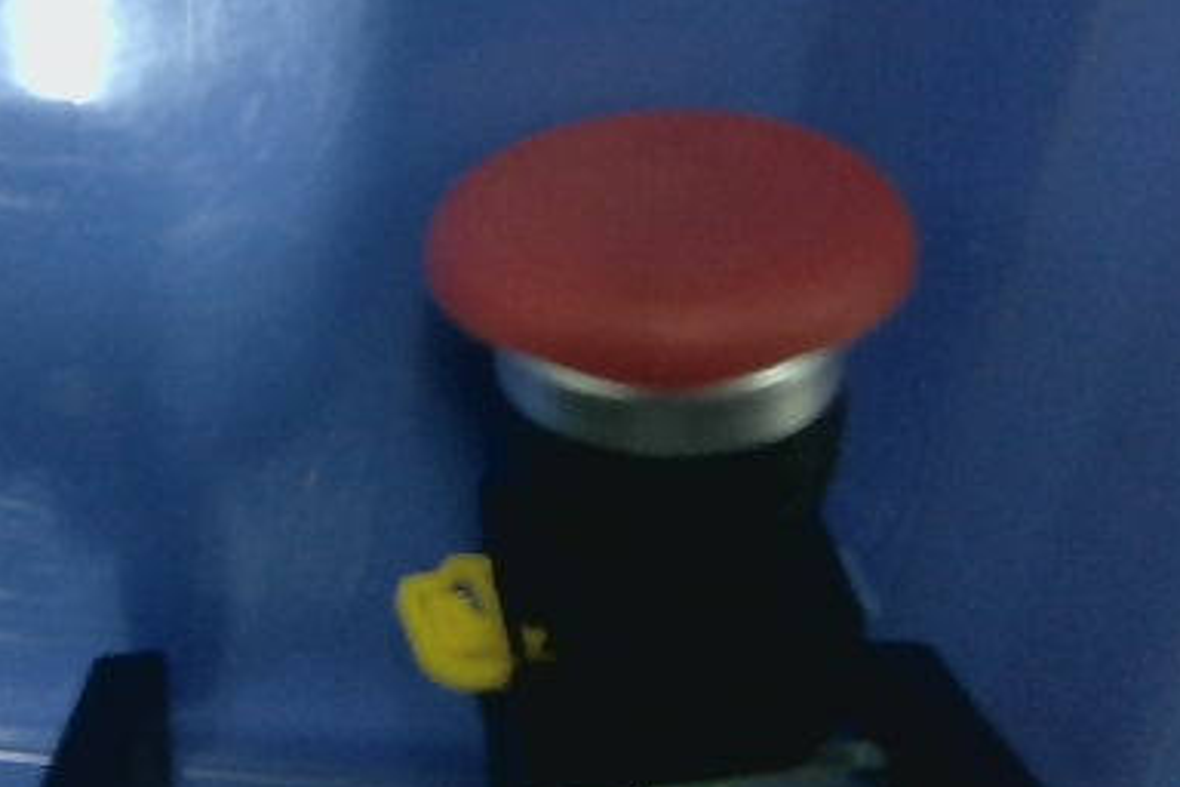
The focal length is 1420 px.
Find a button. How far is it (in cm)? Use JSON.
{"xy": [668, 256], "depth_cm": 11.3}
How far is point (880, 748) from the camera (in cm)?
12.8
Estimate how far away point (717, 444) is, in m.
0.11
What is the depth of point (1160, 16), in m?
0.13
